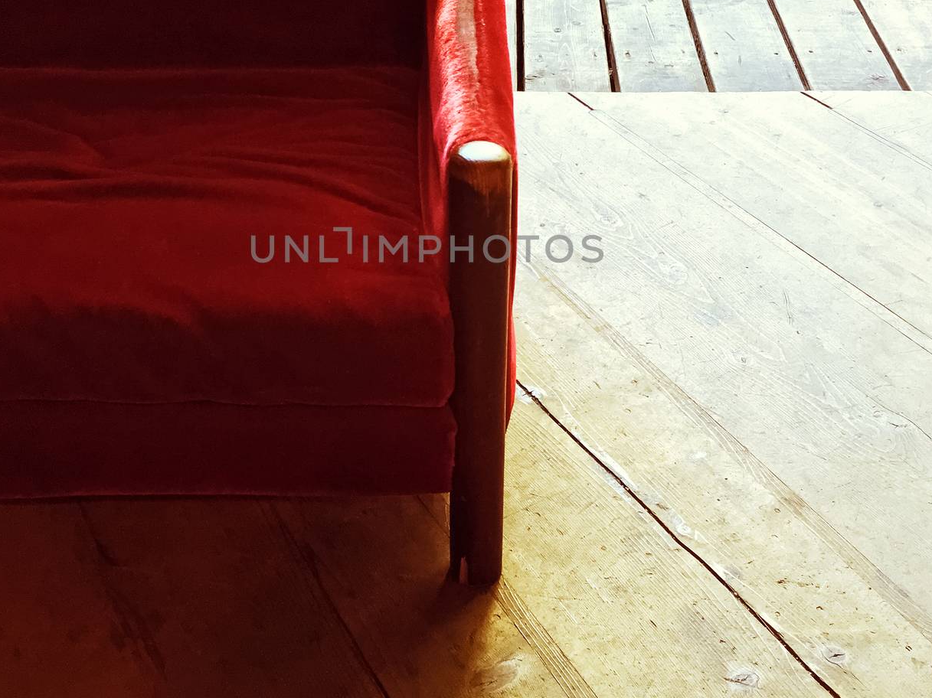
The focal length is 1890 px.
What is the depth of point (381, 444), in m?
2.199
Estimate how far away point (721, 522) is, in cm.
239.8
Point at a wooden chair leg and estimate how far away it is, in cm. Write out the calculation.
Location: (481, 355)
Endpoints: (477, 583), (481, 142)
Apparent size = sqrt((481 - 477)^2 + (583 - 142)^2) = 441 px
True size ≈ 50.0 cm
Distance from the camera = focal length * true size / apparent size = 1890 * 50.0 / 441 = 214.3 cm
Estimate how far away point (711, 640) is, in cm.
227.1
